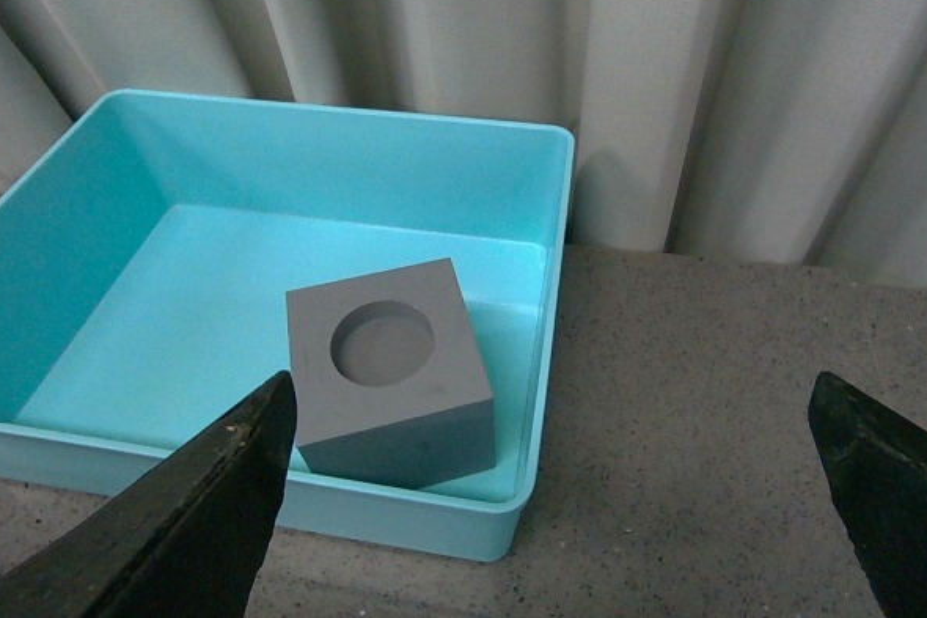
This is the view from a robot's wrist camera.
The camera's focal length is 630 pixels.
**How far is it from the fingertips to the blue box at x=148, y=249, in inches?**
17.6

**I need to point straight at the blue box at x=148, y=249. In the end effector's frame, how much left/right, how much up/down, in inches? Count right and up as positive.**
[-10.3, -6.4]

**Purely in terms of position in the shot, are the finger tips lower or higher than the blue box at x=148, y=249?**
lower

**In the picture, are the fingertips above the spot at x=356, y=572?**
yes

